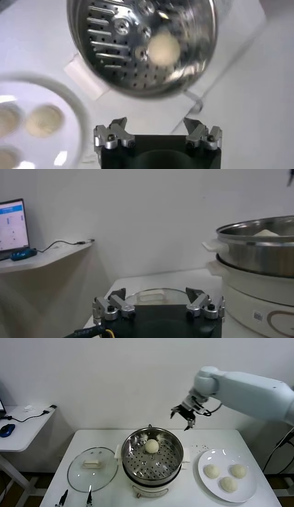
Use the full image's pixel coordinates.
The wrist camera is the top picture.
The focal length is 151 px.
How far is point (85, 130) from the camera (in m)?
0.45
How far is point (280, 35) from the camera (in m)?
0.69
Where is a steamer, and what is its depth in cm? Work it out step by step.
Location: (114, 50)
Edges: (77, 49), (214, 49)
Span in the image = 214 - 77 = 137 px
Physical span ≈ 27.6 cm
Distance from the camera = focal length × physical span / span in the image = 151 × 27.6 / 137 = 30.4 cm
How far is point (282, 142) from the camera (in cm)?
76.6
